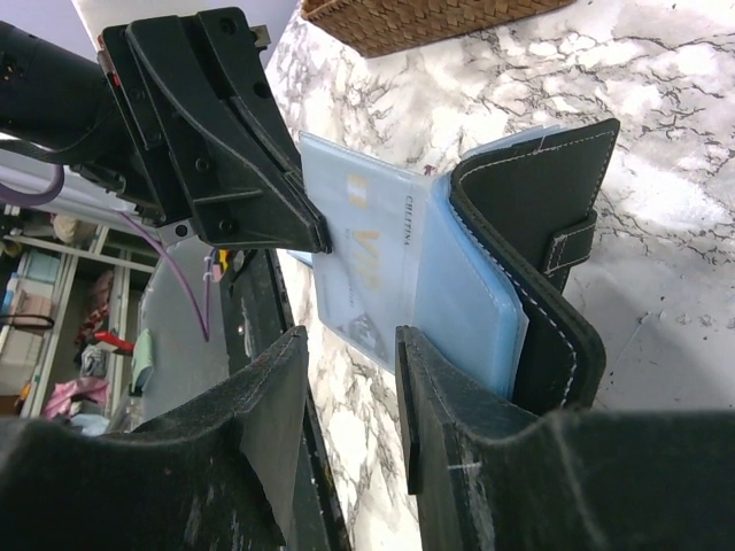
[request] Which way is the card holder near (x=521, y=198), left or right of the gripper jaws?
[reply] Right.
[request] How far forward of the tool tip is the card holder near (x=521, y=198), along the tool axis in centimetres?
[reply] 3 cm.
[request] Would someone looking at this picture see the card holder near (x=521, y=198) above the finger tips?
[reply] Yes.
